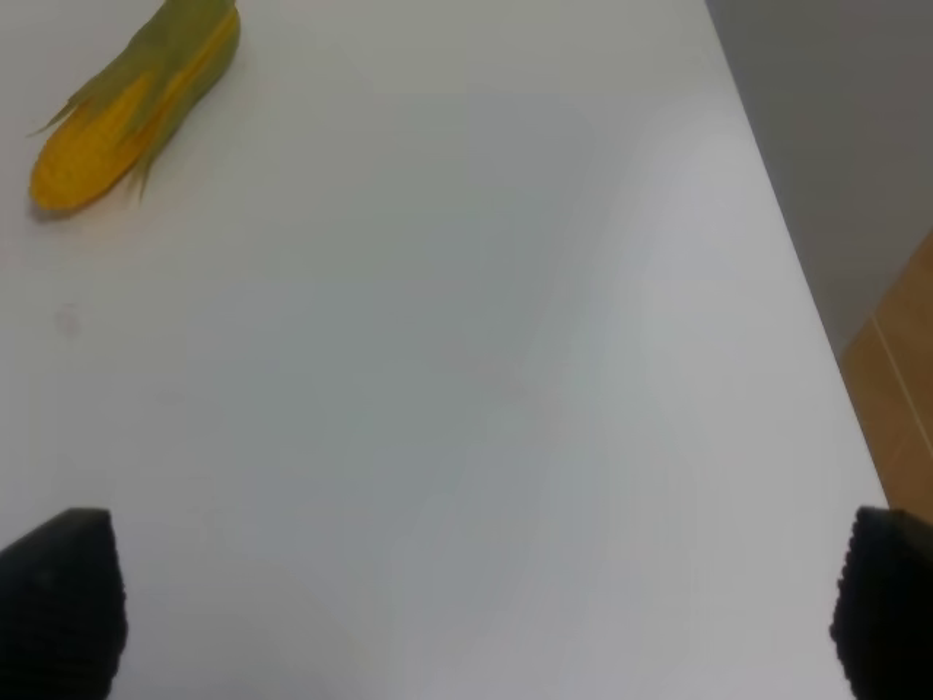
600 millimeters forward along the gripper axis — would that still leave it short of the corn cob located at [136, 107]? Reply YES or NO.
NO
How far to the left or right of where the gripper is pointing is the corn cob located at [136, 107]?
168 millimeters left
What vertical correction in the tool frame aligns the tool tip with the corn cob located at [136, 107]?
9 millimeters up
